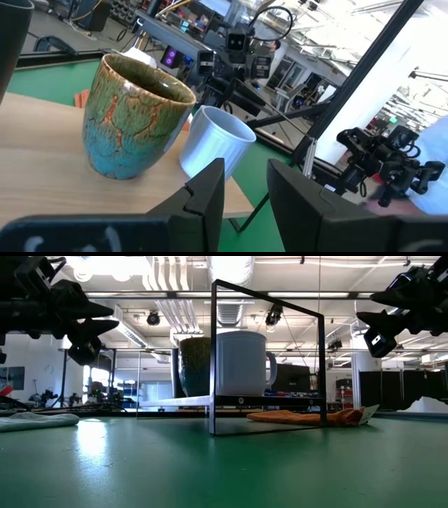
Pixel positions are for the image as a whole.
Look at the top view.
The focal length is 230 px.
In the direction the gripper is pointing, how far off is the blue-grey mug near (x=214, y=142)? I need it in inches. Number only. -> 7.2
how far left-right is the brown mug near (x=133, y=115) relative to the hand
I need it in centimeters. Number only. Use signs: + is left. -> +9.9
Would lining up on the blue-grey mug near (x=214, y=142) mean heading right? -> No
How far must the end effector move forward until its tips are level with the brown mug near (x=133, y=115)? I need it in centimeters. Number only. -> 11.0
